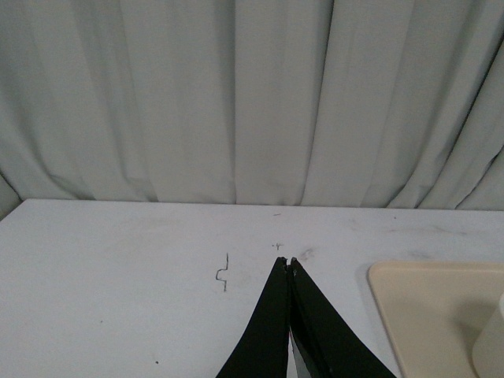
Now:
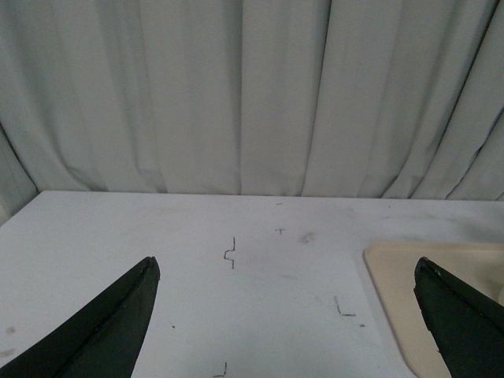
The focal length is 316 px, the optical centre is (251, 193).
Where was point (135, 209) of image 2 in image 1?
[123, 220]
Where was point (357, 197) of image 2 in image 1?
[361, 206]
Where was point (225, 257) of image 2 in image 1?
[217, 278]
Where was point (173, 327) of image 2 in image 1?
[157, 362]
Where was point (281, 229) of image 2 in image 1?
[278, 244]
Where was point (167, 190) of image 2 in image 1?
[158, 199]
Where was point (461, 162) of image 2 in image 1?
[474, 171]
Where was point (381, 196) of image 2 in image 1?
[386, 206]
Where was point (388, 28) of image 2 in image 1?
[398, 26]
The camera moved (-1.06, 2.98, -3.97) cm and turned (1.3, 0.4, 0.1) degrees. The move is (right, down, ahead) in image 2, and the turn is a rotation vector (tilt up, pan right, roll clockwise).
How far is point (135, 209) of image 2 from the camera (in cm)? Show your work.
Match in image 1: (123, 220)
Lens distortion: small
With the camera's turn undone = (123, 220) rotated by (-1.3, -0.4, -0.1) degrees = (120, 228)
Shift in y = 228 - 209 = 19 px
Pixels from centre = 228 - 193 = 35 px
Depth = (focal length * move down - pixels from centre * move ahead) / shift = (316 * 2.98 - 35 * (-3.97)) / 19 = (941.68 - (-138.95)) / 19 = 1080.63 / 19 = 56.9 cm
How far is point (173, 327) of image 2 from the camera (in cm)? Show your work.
Match in image 1: (157, 362)
Lens distortion: small
With the camera's turn undone = (157, 362) rotated by (-1.3, -0.4, -0.1) degrees = (154, 372)
Shift in y = 372 - 327 = 45 px
Pixels from centre = 372 - 193 = 179 px
Depth = (focal length * move down - pixels from centre * move ahead) / shift = (316 * 2.98 - 179 * (-3.97)) / 45 = (941.68 - (-710.63)) / 45 = 1652.31 / 45 = 36.7 cm
